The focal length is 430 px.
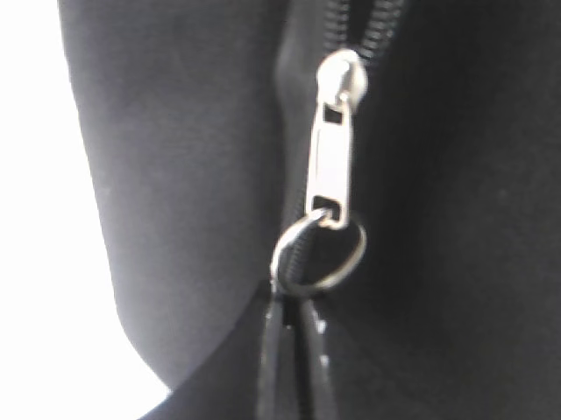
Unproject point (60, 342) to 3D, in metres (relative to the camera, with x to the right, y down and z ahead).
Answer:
(-0.095, 0.061, 0.184)

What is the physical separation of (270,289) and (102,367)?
0.351 ft

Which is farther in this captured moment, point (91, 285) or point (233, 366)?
point (91, 285)

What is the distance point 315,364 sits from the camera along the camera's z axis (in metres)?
0.079

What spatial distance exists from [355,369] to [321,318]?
0.062 ft

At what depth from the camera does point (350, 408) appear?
0.211ft

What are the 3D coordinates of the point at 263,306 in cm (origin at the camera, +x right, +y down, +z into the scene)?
(-0.5, 2.5, 10.0)

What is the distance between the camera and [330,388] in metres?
0.070

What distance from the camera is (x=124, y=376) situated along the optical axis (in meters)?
0.173

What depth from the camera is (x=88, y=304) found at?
19.8 cm

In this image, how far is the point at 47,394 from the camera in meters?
0.168

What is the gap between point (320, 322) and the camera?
93 millimetres

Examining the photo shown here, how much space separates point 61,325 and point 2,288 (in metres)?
0.040

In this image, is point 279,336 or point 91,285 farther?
point 91,285

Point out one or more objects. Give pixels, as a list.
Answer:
- round ring (317,255)
- zipper (329,175)

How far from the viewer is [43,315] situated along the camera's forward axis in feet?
0.636

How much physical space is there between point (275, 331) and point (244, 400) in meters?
0.025
